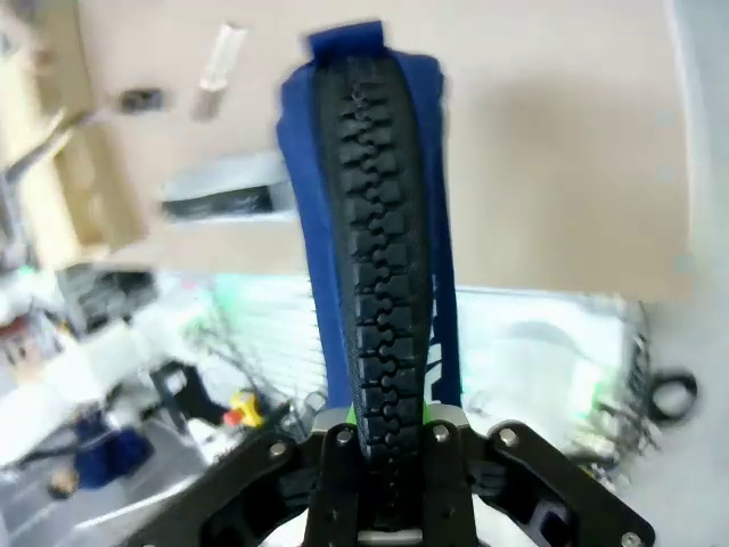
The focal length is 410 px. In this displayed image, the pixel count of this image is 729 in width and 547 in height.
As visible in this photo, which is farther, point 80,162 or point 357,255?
point 80,162

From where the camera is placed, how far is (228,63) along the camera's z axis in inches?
16.66

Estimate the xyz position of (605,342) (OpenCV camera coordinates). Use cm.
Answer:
(29.7, 7.5, 45.3)

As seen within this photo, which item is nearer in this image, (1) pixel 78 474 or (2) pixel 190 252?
(2) pixel 190 252

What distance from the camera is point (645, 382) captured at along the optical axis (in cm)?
47.1

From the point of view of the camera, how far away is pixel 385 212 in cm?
8.5

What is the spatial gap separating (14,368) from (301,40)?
314.9 cm

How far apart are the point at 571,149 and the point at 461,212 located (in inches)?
4.43

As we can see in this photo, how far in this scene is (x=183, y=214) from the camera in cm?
43.0

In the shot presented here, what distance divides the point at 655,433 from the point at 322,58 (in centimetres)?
66.3

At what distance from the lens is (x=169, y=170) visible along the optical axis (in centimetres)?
57.2

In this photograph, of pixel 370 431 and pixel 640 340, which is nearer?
pixel 370 431

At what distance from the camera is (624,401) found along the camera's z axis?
476mm

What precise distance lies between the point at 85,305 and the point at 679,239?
2.483 metres

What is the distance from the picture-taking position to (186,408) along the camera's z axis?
2098 millimetres

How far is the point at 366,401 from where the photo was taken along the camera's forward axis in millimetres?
96

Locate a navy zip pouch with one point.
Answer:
[308, 148]

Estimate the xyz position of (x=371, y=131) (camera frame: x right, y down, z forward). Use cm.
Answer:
(0.1, -3.1, 8.2)
